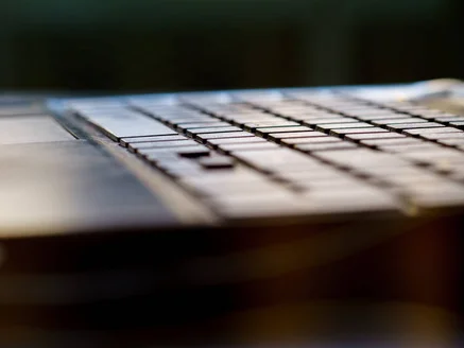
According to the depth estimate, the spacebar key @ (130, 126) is 43.5 cm from the camera.
